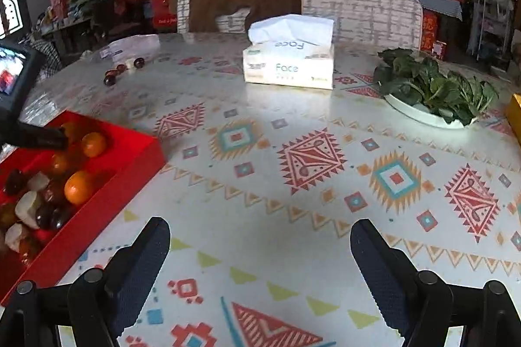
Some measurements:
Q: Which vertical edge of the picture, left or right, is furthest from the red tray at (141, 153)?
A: right
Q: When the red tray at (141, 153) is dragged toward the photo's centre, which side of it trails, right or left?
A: left
